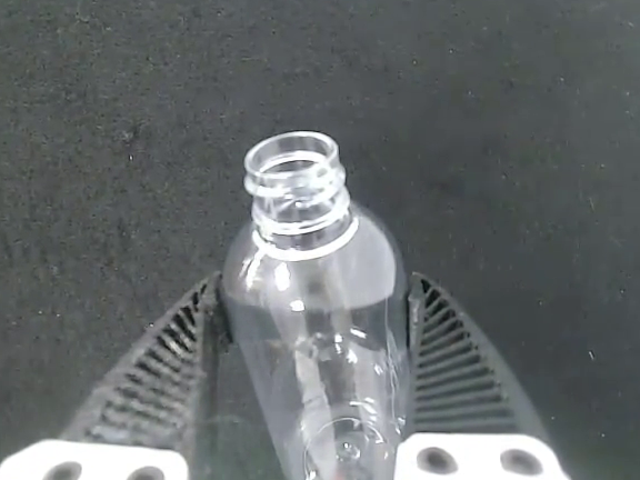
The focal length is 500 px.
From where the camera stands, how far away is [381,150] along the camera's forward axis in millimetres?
237

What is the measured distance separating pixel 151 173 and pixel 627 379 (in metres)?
0.230

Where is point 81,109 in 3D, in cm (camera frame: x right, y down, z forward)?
(-11.4, -6.3, 24.1)

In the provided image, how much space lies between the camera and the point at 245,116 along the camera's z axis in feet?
0.788

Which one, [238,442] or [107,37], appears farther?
[107,37]

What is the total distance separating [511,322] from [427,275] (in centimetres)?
4.2

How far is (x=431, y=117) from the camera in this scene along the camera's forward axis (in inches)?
9.46

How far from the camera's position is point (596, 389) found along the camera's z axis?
21.9 centimetres

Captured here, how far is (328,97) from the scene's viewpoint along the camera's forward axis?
0.794 ft

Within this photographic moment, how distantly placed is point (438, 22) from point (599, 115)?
0.089 m

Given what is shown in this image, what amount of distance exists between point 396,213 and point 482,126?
60mm

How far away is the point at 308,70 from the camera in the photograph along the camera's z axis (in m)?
0.245

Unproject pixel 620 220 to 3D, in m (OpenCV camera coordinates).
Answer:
(0.137, -0.009, 0.232)

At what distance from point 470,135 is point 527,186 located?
3.5 cm

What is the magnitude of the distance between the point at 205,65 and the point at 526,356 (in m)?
0.201

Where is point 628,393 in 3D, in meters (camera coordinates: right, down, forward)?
(0.132, 0.066, 0.219)

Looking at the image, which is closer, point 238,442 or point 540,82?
point 238,442

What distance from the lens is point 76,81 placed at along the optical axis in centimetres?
24.3

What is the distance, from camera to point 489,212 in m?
0.232

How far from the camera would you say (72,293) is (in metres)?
0.224

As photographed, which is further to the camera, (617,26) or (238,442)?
(617,26)
